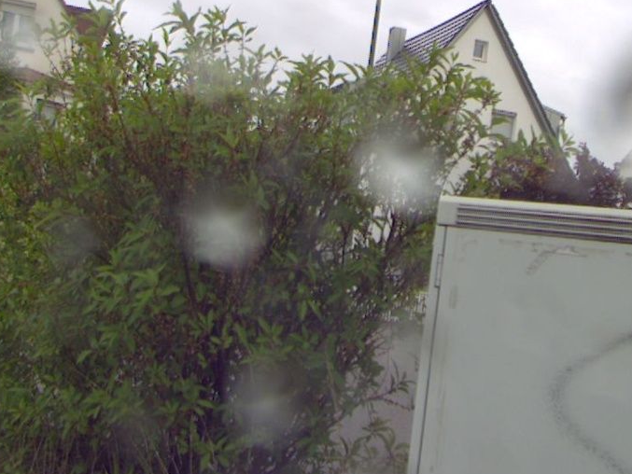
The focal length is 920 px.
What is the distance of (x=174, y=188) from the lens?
2.63 m

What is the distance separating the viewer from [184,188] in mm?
2609

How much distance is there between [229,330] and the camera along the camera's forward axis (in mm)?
2766

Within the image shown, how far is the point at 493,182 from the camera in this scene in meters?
2.56

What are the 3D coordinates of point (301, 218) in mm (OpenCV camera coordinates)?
(-52, -63, 3293)

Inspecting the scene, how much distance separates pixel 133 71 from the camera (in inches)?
100

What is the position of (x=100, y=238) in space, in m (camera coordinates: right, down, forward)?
(-0.69, 0.01, 2.96)

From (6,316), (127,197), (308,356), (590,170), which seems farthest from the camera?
(590,170)

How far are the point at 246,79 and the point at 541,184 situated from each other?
0.96 meters

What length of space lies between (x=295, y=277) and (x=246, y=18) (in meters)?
0.86

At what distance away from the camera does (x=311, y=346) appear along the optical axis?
10.4 feet

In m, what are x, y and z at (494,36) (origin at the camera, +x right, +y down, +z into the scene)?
(0.53, -0.57, 2.76)

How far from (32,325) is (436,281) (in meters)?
1.52

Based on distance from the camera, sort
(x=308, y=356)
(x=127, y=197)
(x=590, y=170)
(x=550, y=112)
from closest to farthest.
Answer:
(x=127, y=197)
(x=308, y=356)
(x=590, y=170)
(x=550, y=112)

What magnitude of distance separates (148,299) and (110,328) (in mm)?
800

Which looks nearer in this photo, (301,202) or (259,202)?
(259,202)

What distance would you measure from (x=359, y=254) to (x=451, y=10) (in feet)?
2.82

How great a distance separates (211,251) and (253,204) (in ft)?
0.62

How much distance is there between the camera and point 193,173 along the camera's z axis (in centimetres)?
253

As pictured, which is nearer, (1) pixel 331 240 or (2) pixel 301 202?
(1) pixel 331 240

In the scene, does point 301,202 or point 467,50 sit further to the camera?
point 301,202

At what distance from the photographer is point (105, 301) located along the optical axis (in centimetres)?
299

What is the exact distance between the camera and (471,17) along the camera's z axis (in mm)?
3095
